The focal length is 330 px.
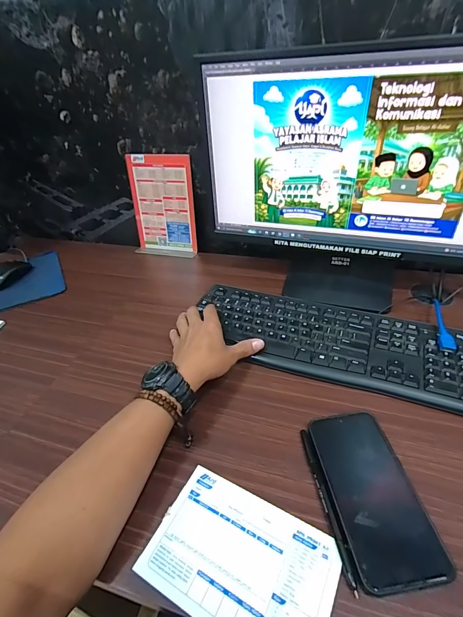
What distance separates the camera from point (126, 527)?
32.4 cm

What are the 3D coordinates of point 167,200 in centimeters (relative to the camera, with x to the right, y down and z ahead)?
(-14.5, -24.4, 73.8)

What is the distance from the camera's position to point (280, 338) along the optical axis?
1.617 ft

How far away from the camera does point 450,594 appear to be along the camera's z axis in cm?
26.6

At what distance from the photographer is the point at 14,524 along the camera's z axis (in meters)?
0.27

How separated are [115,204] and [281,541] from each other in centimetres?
76.1

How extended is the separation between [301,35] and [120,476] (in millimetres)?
655

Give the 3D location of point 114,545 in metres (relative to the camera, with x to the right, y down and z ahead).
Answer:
(-0.110, 0.225, 0.310)

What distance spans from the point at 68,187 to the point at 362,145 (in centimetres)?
69.2

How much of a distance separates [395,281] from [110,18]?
69.8 cm

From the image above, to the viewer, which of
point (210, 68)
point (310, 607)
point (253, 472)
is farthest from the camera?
point (210, 68)

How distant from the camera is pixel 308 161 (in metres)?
0.51

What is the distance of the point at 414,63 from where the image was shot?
0.41 m

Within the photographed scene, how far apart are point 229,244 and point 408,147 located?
1.377 feet

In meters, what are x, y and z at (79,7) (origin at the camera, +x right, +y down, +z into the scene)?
(-0.268, -0.532, 0.577)

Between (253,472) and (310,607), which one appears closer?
(310,607)

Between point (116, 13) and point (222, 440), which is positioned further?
point (116, 13)

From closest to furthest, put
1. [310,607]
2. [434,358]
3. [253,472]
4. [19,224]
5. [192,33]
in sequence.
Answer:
[310,607], [253,472], [434,358], [192,33], [19,224]

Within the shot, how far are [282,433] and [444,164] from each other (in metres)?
0.43

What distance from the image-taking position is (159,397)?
0.35 m

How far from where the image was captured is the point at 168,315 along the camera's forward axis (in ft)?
2.13

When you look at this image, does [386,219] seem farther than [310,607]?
Yes

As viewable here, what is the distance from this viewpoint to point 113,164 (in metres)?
0.73
